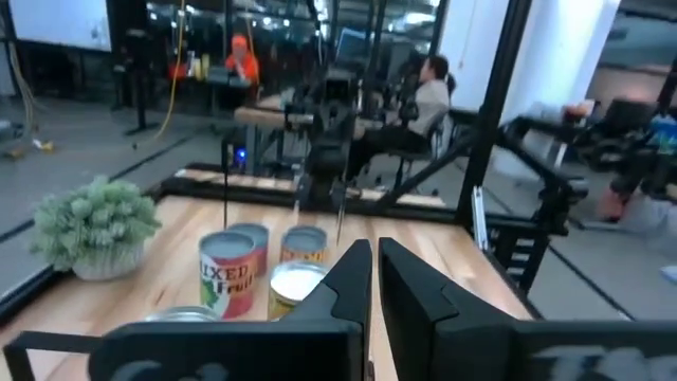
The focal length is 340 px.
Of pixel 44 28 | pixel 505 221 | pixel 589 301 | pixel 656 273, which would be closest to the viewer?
pixel 505 221

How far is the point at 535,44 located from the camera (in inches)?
169.49

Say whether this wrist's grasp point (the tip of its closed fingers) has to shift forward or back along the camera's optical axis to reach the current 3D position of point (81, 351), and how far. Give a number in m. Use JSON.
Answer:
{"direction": "forward", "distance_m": 0.076}

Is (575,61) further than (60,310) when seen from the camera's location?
Yes

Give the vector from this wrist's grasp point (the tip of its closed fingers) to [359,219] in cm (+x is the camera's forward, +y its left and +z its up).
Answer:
(71.9, -3.1, -4.2)

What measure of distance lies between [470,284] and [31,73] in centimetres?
561.0

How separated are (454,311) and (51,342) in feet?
0.75

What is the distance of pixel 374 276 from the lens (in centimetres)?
57.9

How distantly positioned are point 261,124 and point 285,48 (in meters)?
2.40

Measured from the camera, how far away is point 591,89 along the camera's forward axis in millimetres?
4321

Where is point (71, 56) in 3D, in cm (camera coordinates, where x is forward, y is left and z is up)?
(418.8, 334.4, 169.9)

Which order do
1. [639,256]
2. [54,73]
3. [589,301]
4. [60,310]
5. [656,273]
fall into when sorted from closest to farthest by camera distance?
1. [60,310]
2. [589,301]
3. [656,273]
4. [639,256]
5. [54,73]

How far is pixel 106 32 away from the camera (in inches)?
157.19

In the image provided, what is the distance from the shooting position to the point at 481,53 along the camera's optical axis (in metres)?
4.60

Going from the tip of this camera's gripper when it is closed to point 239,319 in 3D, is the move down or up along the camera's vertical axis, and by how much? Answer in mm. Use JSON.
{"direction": "down", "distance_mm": 131}

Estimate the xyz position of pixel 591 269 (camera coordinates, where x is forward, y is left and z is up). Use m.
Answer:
(2.720, -2.003, -0.603)

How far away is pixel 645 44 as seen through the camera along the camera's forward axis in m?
4.08

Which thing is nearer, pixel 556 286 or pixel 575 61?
pixel 556 286

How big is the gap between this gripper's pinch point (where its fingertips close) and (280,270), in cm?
25.3

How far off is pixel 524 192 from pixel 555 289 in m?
1.84

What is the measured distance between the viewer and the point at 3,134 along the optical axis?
10.950ft

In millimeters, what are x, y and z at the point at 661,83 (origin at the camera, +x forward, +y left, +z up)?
(4131, -3888, 1351)

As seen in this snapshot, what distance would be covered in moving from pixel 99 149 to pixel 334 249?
13.411 feet

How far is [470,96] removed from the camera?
4764 millimetres

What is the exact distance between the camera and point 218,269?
1.263 ft

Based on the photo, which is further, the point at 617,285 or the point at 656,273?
the point at 656,273

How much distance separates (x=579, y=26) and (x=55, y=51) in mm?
6223
